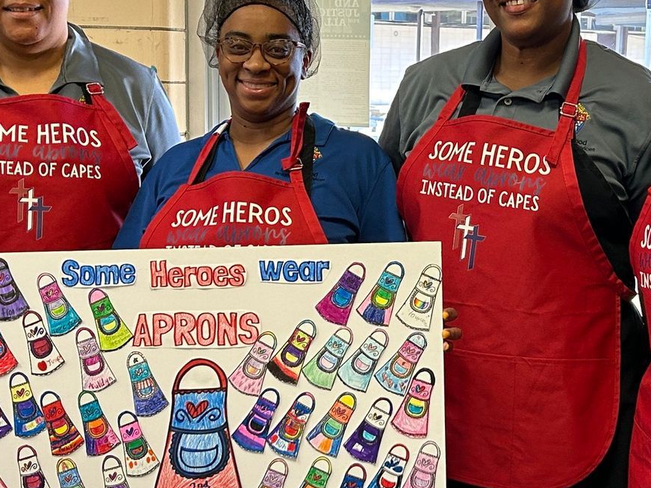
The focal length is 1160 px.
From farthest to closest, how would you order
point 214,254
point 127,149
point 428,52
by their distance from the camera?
point 428,52, point 127,149, point 214,254

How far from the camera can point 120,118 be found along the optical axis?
7.11ft

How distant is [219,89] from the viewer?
3.31 meters

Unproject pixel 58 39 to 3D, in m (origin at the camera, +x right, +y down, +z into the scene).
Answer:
(-0.49, -0.37, 2.16)

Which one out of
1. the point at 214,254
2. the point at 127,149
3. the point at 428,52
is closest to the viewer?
the point at 214,254

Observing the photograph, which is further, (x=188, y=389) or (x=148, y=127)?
(x=148, y=127)

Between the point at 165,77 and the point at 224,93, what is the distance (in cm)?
22

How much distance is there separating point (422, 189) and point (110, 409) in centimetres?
63

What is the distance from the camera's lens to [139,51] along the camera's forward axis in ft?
10.5

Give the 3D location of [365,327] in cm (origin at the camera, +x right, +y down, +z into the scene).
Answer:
(6, 13, 180)

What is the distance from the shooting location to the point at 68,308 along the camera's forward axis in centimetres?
188

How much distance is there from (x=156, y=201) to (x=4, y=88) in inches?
14.5

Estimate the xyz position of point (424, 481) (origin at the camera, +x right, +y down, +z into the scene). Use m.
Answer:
(0.15, 0.37, 1.79)

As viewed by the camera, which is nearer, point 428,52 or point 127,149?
point 127,149

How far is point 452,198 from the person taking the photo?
1.91 meters

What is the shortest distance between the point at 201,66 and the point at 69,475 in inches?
64.3

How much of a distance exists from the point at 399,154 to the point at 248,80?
326 millimetres

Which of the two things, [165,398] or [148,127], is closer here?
[165,398]

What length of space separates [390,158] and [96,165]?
1.73ft

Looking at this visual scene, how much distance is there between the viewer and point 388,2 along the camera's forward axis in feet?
10.5

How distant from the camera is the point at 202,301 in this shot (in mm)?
1836

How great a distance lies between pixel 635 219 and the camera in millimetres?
1869

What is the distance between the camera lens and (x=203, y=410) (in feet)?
6.03
